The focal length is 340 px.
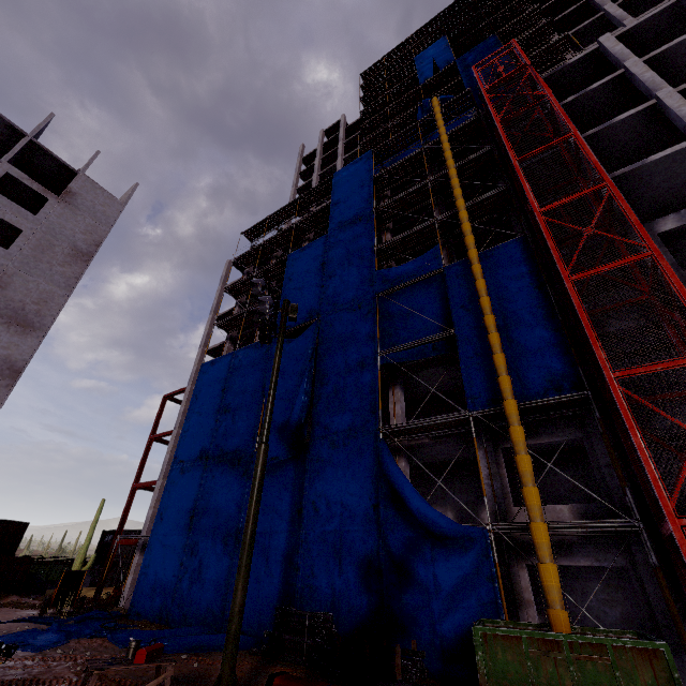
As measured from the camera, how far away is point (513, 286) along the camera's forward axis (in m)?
15.1

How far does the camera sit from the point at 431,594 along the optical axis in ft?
37.0

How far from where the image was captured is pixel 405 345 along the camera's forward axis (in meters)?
17.0

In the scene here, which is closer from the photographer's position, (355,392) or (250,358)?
(355,392)

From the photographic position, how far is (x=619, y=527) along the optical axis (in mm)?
10430

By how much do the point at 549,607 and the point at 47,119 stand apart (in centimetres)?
4689

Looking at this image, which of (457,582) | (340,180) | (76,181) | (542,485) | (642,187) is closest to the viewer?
(457,582)

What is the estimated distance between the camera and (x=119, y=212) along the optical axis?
1331 inches

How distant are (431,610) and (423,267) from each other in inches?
591

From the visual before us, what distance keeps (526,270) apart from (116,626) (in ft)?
80.8

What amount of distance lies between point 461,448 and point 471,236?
1036 cm

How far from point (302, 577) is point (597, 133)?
27.1 meters

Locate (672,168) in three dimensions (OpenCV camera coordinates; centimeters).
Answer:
(1608, -850, 1673)

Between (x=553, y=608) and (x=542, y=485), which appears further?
(x=542, y=485)

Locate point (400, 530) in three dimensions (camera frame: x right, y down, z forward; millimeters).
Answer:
(2142, 6987, 12812)

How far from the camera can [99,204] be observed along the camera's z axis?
3231 centimetres

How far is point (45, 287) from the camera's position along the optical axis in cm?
2677

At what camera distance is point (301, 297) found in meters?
24.0

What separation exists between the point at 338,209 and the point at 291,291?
7.72 metres

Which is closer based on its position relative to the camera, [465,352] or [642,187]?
[465,352]

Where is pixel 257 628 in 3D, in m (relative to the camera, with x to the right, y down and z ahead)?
(-3.53, 11.83, 14.20)

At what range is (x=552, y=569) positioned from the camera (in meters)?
9.01

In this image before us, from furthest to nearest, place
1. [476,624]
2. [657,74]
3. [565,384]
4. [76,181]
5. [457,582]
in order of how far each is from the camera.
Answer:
[76,181], [657,74], [565,384], [457,582], [476,624]
